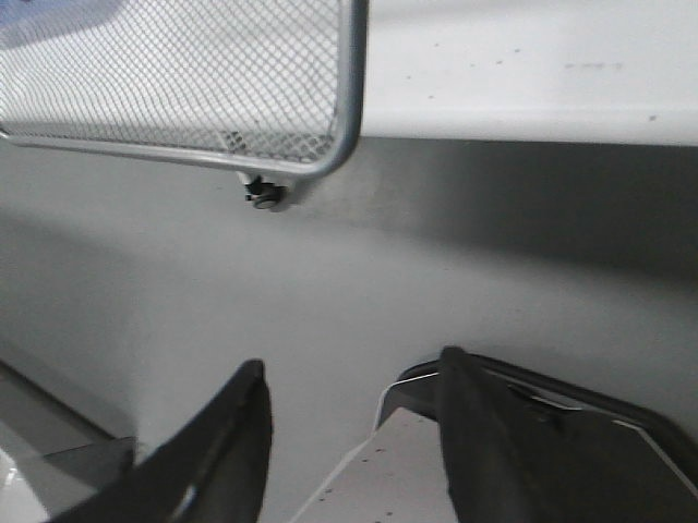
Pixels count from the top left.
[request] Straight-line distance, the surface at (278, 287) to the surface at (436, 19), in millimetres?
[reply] 1080 millimetres.
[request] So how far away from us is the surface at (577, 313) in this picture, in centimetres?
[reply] 89.1 centimetres.
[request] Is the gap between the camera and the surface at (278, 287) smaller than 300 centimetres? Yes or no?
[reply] Yes.
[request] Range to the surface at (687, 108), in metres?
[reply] 0.190 metres.
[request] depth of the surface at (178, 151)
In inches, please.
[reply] 7.9 inches.
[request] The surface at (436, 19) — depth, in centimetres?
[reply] 24.9 centimetres.
